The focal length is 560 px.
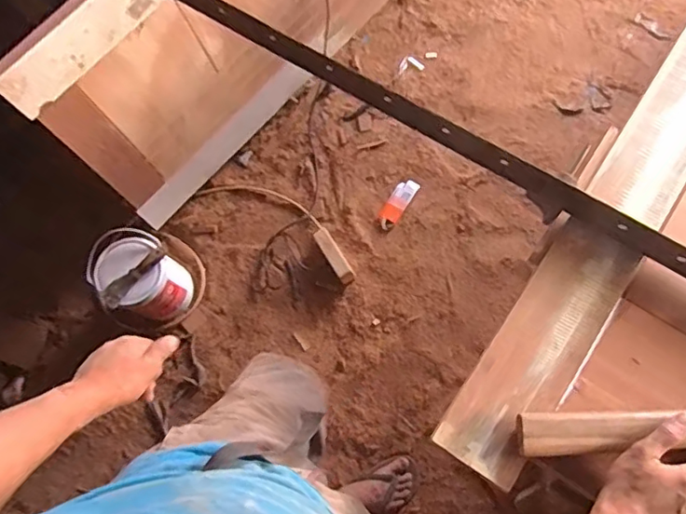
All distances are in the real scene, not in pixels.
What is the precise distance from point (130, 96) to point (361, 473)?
106.9 cm

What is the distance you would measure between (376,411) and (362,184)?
646 mm

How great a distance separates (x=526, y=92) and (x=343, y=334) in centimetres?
91.0

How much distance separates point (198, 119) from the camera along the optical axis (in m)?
1.600

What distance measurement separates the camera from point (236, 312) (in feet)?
5.357

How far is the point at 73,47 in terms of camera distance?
1241 millimetres

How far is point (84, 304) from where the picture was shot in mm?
1800

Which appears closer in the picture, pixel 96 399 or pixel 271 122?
pixel 96 399

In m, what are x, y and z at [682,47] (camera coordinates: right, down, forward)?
(0.465, -0.283, 0.759)

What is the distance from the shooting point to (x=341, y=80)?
74.3cm

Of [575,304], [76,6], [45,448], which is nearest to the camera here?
[45,448]

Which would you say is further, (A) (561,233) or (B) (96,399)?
(A) (561,233)

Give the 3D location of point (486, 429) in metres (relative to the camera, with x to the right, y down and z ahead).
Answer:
(0.161, 0.194, 0.595)

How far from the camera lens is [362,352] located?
1484 millimetres

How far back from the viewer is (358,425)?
4.713 ft

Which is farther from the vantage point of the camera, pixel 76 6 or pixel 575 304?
pixel 76 6

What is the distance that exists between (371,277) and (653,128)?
919 mm

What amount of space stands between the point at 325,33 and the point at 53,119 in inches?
31.49

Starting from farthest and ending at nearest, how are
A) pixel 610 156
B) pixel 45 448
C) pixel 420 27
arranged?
pixel 420 27 > pixel 610 156 > pixel 45 448

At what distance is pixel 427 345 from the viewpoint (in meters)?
1.468

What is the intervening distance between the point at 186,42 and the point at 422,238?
0.753 meters

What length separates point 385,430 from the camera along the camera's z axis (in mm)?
1414

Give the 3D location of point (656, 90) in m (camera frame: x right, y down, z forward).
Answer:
(0.419, -0.218, 0.738)
